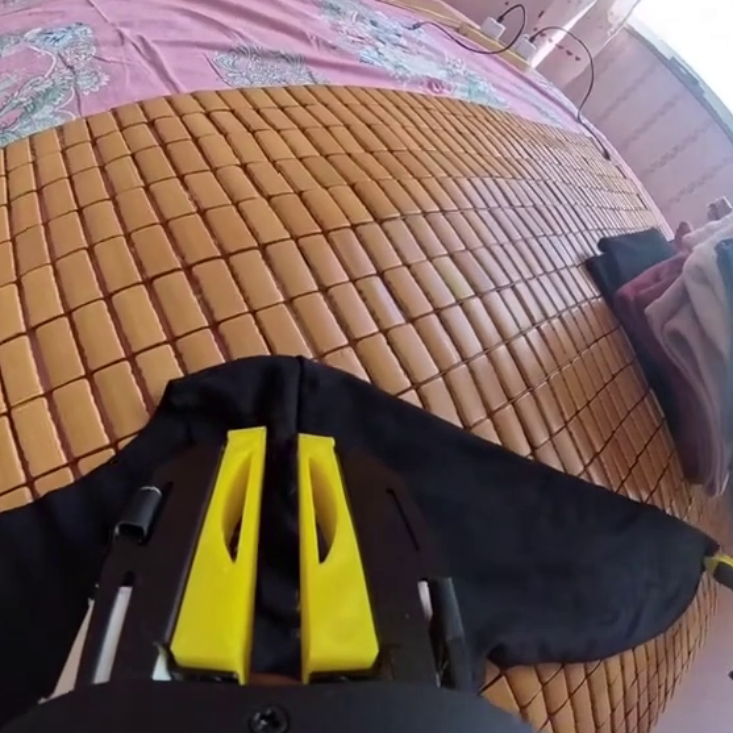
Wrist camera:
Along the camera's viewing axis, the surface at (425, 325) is 0.241 m out.
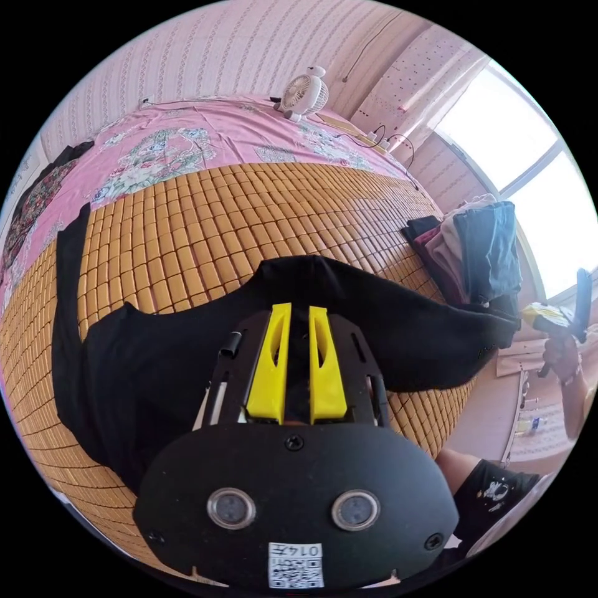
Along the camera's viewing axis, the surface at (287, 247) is 0.265 m out.
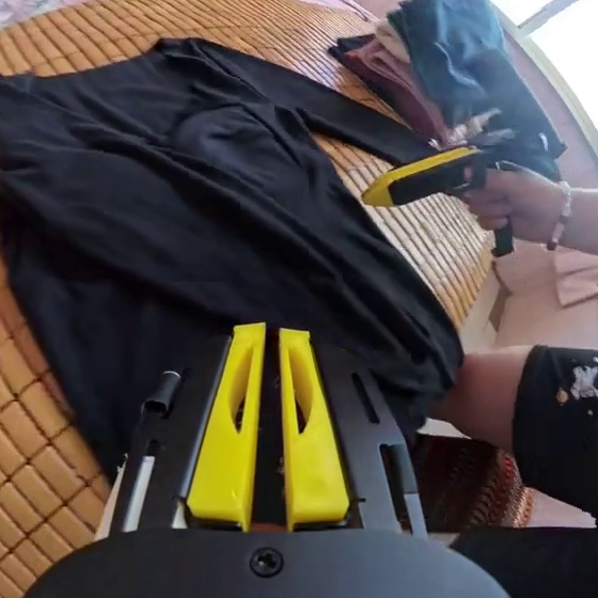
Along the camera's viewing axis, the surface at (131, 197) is 0.212 m out.
